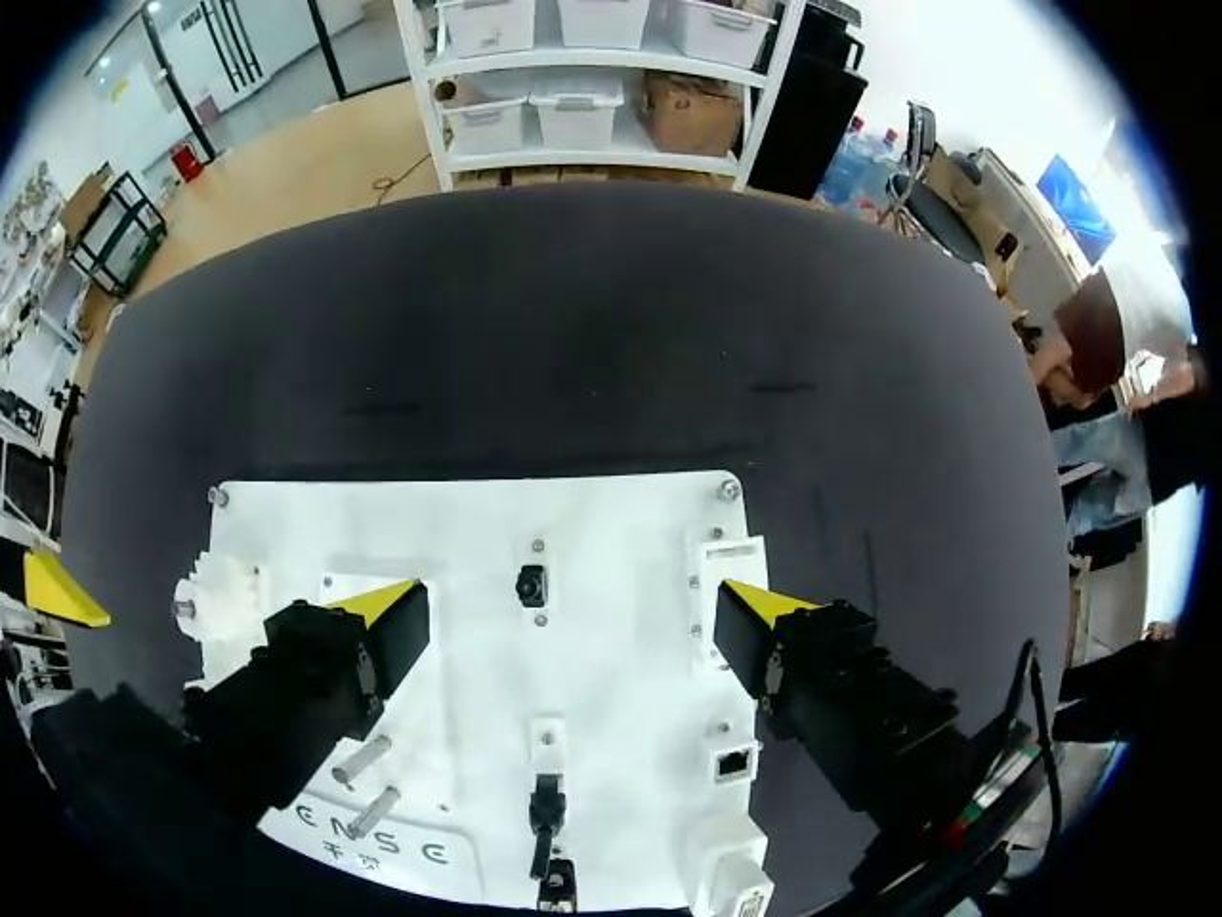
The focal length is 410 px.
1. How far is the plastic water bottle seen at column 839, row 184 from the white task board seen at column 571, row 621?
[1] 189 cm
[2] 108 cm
[1] 189 cm
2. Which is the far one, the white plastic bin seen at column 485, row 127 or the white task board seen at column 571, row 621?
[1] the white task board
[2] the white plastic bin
[2] the white plastic bin
